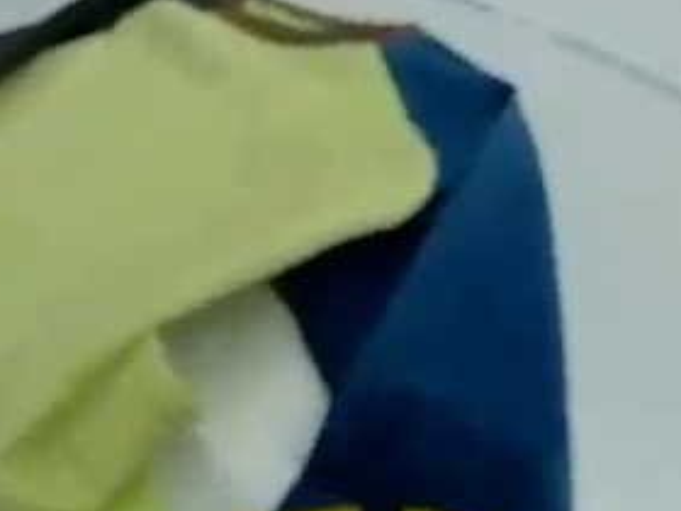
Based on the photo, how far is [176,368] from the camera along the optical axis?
14.7 centimetres

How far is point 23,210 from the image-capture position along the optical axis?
18.1 cm

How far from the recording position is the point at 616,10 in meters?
0.368

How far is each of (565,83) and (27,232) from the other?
0.285m

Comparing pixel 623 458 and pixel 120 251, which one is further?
pixel 120 251

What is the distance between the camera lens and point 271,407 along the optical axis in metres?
0.141

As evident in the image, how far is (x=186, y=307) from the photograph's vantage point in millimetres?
126

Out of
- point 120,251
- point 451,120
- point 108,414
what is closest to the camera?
point 108,414

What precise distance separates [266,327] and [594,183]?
156mm

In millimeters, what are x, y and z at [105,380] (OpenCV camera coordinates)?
(-56, 29, 109)

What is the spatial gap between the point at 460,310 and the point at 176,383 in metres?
0.086

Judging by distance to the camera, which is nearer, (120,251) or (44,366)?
(44,366)

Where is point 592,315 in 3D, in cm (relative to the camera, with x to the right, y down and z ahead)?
(8.8, 2.1, 16.3)

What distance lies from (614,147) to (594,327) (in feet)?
0.386

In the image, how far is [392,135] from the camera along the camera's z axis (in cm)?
21.4

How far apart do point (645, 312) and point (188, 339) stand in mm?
161

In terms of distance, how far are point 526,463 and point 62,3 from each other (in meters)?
0.454

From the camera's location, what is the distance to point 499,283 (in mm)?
161

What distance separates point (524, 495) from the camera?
115mm

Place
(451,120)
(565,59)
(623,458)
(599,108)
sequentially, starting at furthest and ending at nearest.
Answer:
(565,59) > (599,108) > (451,120) > (623,458)

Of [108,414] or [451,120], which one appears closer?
[108,414]

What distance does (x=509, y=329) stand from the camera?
151 mm

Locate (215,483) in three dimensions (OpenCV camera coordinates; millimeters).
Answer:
(-35, 61, 126)
